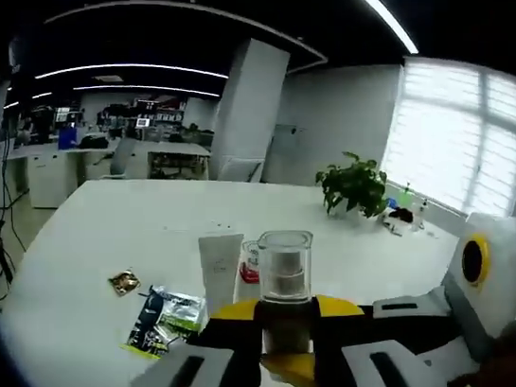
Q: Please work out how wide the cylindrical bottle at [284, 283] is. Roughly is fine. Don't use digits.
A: Twenty-seven millimetres
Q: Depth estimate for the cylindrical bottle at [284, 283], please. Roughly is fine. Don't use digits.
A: Ninety-seven millimetres
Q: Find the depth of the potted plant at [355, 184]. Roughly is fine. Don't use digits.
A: Eight hundred ninety-two millimetres
